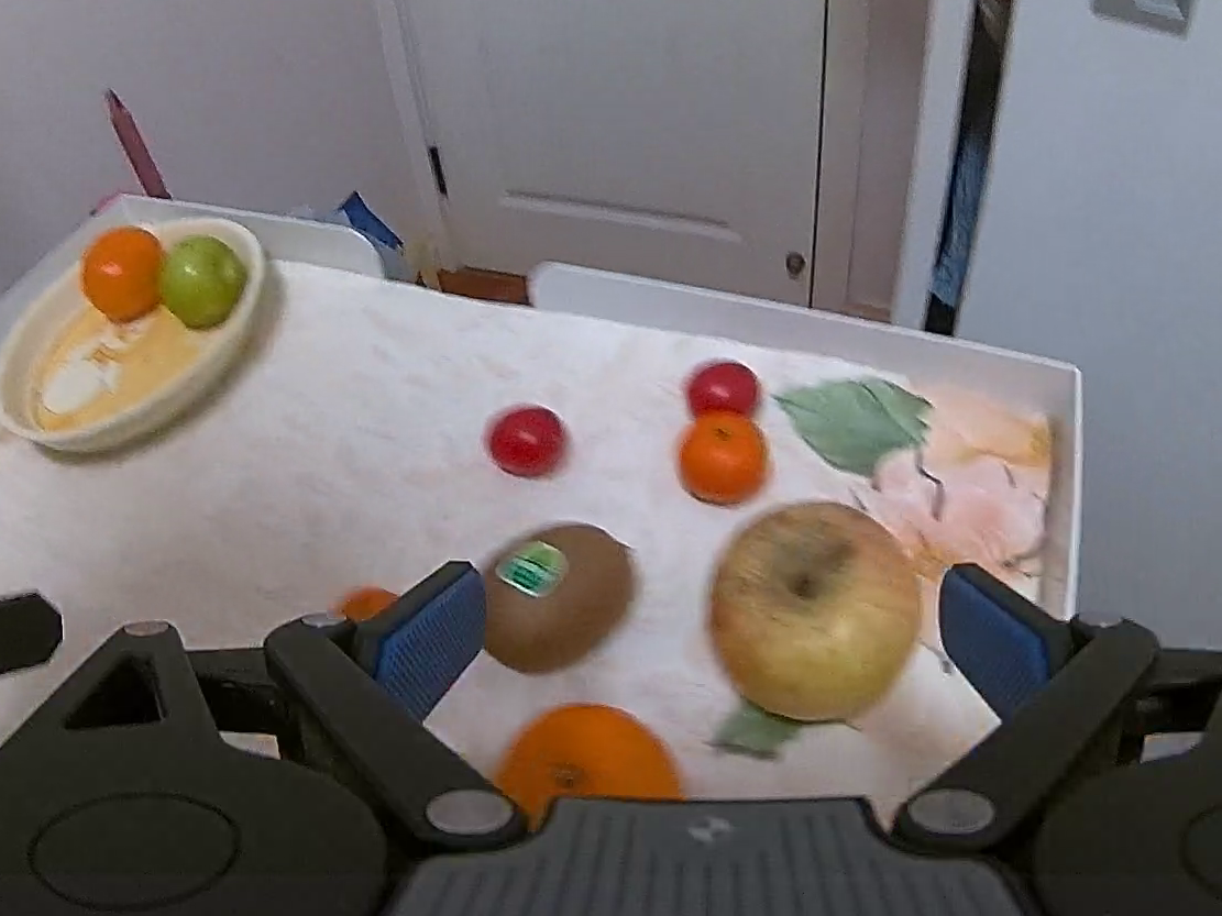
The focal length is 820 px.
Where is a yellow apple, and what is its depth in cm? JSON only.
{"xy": [815, 609], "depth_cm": 24.2}
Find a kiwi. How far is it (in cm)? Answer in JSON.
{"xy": [560, 613], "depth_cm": 27.2}
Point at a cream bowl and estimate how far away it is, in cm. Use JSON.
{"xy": [132, 366], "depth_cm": 40.8}
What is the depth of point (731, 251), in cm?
147.8
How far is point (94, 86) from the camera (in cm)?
81.4
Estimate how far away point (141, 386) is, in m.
0.395
